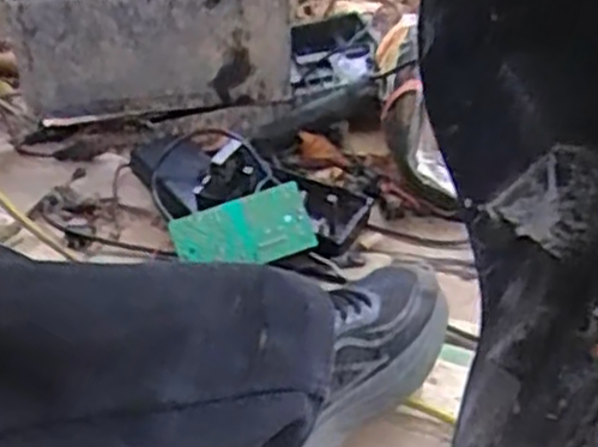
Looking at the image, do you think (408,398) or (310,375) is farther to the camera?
(408,398)

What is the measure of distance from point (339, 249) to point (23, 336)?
445 mm

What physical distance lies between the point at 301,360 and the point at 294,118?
21.43 inches

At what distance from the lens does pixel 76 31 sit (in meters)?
0.996

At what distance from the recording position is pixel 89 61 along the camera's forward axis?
1.031 meters

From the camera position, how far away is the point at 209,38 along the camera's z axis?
102.5 cm

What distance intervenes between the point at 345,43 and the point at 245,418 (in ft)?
2.559

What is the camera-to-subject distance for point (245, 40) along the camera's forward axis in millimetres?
1029

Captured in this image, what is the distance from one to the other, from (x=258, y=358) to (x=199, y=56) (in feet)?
1.883

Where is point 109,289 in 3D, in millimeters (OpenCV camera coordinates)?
(-103, 36, 476)

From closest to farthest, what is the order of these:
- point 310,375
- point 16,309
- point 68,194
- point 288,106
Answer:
point 16,309, point 310,375, point 68,194, point 288,106

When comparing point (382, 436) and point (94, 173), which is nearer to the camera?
point (382, 436)

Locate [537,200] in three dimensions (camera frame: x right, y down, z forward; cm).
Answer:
(7.0, -0.7, 25.9)

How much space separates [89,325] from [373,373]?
0.815ft

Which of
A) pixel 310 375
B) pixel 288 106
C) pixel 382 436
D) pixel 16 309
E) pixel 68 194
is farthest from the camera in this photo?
pixel 288 106

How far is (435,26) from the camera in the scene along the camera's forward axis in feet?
0.709

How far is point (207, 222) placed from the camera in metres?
0.823

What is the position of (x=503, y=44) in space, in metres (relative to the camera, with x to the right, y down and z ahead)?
(0.057, -0.050, 0.244)

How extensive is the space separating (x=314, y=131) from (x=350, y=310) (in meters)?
0.460

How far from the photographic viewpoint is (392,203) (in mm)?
926

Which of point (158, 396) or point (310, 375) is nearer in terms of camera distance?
point (158, 396)

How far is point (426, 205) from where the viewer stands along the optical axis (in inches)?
36.53

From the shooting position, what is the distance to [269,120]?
1.080m
